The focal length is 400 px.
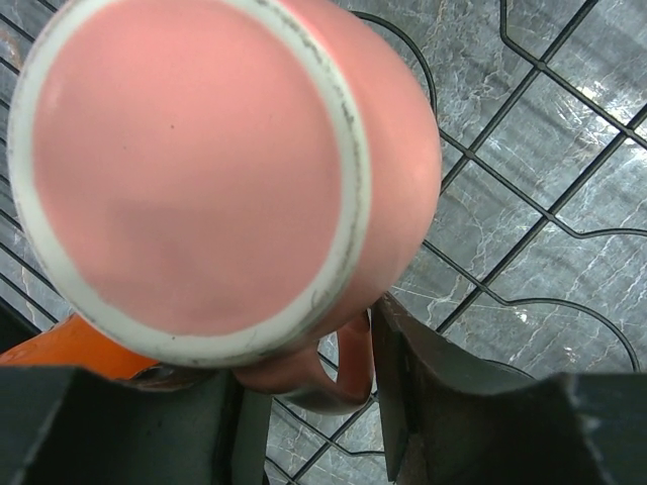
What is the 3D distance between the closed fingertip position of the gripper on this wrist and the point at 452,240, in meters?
0.07

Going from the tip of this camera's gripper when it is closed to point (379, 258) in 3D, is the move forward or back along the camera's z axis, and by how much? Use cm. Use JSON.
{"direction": "back", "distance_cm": 6.9}

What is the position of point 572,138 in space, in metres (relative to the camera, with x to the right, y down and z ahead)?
(0.096, -0.041, 0.154)

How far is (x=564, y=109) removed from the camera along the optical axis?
152 mm

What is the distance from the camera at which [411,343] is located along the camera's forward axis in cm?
8.8

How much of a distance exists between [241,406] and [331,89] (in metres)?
0.06

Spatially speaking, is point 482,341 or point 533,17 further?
point 482,341

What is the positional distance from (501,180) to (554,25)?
0.06 metres

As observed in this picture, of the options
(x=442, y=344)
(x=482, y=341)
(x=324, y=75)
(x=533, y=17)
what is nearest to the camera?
(x=324, y=75)

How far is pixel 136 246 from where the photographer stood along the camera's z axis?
0.08m

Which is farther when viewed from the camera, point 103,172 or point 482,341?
point 482,341

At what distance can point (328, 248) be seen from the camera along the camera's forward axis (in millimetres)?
72

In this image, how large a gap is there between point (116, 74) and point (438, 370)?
0.265 ft

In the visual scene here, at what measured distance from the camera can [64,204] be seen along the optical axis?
79mm

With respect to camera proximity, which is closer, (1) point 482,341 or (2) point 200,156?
(2) point 200,156

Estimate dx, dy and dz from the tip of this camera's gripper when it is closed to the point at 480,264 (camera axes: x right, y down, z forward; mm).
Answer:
(69, -10, 26)

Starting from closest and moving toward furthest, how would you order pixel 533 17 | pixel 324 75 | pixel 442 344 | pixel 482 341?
pixel 324 75 < pixel 442 344 < pixel 533 17 < pixel 482 341

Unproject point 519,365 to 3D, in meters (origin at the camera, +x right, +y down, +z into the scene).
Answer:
(0.088, 0.056, 0.182)

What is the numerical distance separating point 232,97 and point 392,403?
2.85 inches

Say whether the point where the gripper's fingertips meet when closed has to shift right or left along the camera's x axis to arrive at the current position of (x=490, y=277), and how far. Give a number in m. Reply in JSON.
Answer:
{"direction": "right", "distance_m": 0.073}

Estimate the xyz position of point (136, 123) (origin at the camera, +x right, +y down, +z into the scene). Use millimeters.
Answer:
(-36, -23, 74)

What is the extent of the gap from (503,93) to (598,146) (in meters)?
0.04

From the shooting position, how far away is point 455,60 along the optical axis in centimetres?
15.7

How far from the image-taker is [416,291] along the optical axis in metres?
0.19

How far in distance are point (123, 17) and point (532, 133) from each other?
14.6 cm

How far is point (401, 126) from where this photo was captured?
0.08 metres

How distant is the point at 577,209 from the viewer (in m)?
0.16
